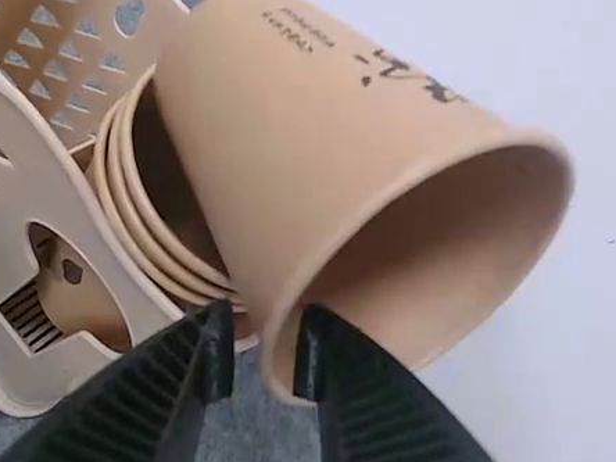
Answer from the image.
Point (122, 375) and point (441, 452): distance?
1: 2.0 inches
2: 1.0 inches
1
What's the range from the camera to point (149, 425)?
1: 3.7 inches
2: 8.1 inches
1
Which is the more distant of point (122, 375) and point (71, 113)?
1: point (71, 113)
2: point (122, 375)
1
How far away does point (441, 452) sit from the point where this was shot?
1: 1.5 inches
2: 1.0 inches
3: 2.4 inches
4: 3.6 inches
4
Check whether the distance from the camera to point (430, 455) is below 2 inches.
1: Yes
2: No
2
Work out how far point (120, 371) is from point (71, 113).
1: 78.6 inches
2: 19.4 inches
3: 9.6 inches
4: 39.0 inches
3
